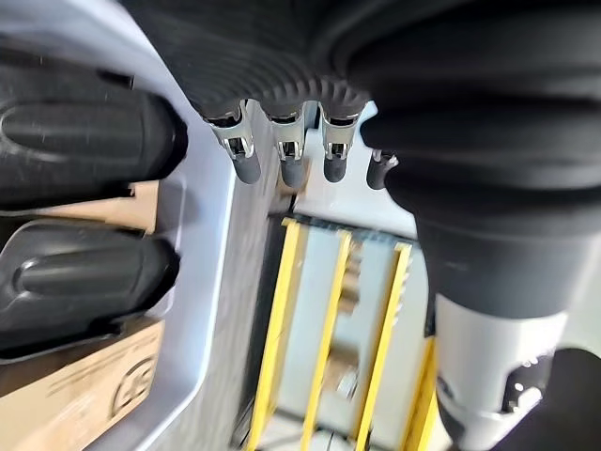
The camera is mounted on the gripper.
How far does the camera sit from the surface at (x=39, y=347)?
Answer: 33.0 centimeters
Of the surface at (x=84, y=243) and the surface at (x=517, y=411), which sits deeper in the scene?
Answer: the surface at (x=84, y=243)
What distance separates the surface at (x=480, y=322) from the camera?
Answer: 5.9 centimeters
What's the distance from my viewpoint to the surface at (x=386, y=130)?
Answer: 6.2 centimeters
the depth at the surface at (x=500, y=321)?
Answer: 5.6 centimeters
